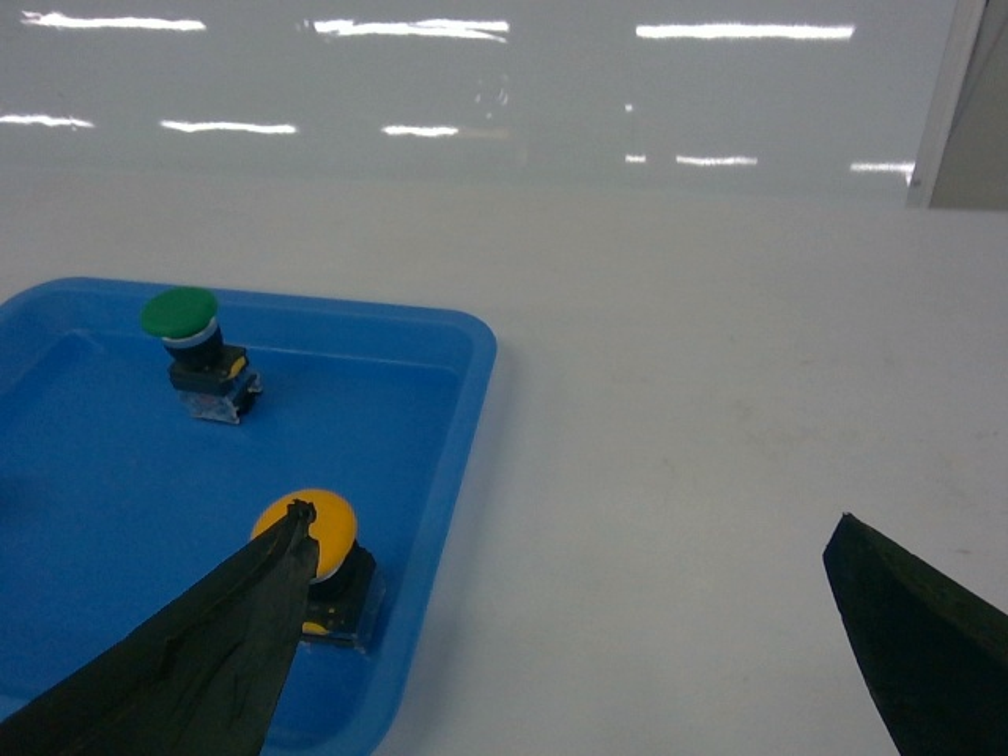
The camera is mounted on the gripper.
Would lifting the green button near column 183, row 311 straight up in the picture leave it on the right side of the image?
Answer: no
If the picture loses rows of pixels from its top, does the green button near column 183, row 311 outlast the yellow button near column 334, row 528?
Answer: no
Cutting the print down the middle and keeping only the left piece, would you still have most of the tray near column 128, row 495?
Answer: yes
